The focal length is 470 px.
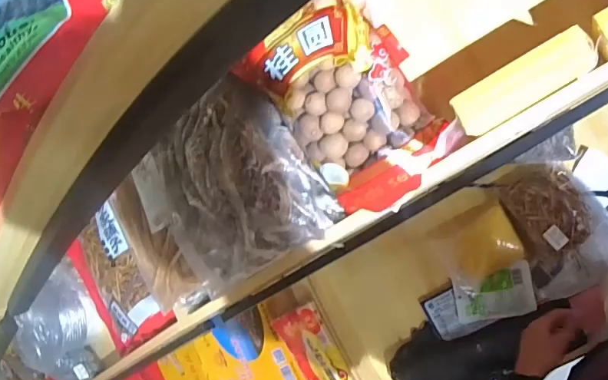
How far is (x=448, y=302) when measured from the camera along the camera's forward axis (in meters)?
0.913

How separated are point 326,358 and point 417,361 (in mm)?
201

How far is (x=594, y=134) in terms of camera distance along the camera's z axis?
0.744 m

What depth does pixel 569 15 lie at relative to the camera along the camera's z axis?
0.444 meters

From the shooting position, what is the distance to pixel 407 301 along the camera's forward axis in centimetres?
98.2

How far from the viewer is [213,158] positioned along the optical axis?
56.9 centimetres

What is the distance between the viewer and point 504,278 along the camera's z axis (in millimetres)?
843

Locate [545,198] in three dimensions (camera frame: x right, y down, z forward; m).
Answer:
(0.427, 0.019, 0.761)

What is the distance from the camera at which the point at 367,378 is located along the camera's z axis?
3.283 feet

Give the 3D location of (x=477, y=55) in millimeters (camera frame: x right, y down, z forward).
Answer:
(198, -158, 508)

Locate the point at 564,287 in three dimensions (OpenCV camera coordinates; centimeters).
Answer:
(47.9, 19.3, 77.8)

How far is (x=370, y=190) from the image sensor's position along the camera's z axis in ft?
1.689

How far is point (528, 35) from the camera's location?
47.3 cm
